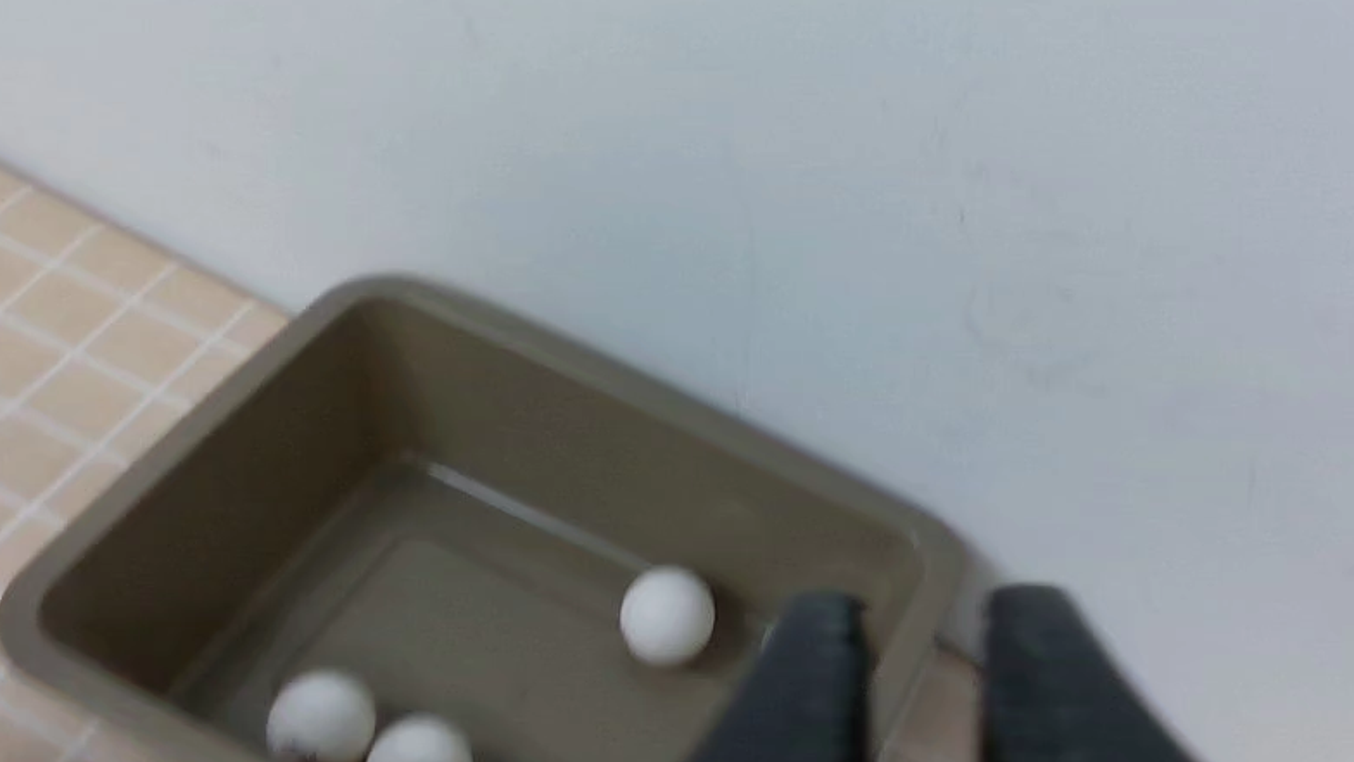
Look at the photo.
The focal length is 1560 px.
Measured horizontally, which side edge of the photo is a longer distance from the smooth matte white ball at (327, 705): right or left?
Right.

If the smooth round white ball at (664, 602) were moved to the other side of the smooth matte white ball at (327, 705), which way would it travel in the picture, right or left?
Left.

